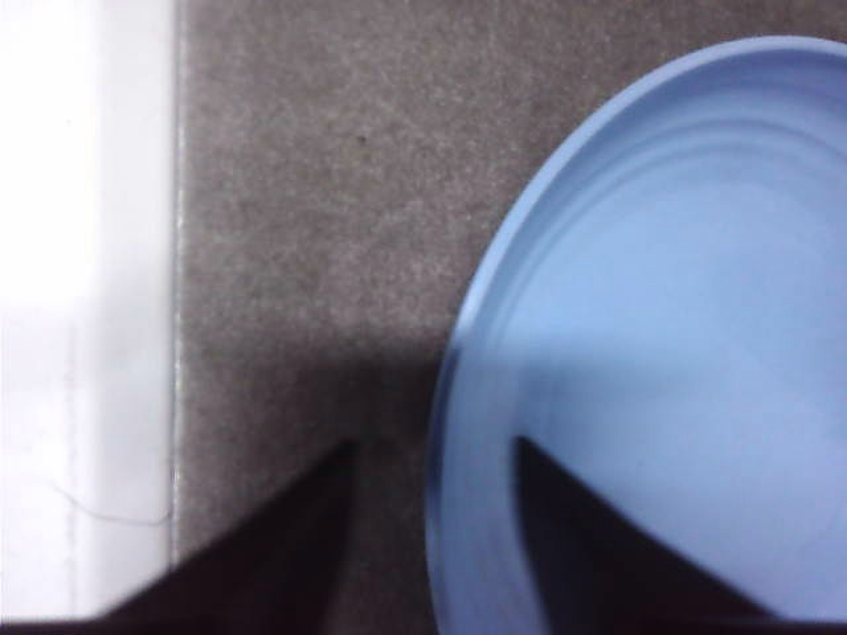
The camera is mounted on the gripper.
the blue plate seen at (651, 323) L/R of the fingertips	Right.
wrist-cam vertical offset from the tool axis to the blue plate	Up 0.017 metres.
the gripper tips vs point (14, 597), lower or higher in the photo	Higher.
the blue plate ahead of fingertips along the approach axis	0.033 metres.
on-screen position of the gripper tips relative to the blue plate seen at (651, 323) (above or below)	Below.
